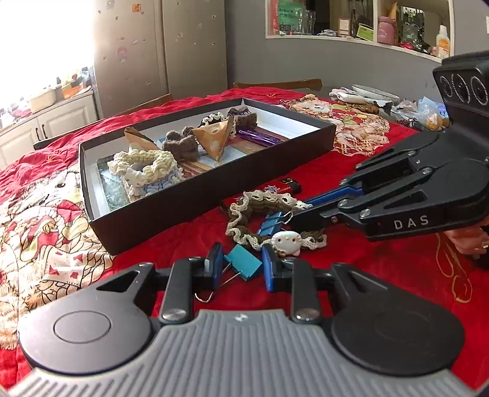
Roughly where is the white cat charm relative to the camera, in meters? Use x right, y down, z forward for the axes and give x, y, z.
(0.030, 0.034, 0.153)
